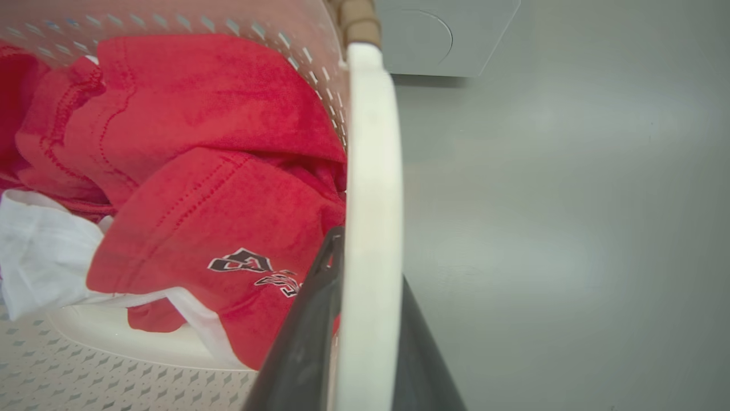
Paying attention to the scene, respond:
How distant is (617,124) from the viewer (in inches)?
9.29

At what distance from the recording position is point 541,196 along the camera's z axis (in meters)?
0.231

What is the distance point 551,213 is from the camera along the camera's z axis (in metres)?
0.231

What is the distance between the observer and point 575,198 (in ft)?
0.763
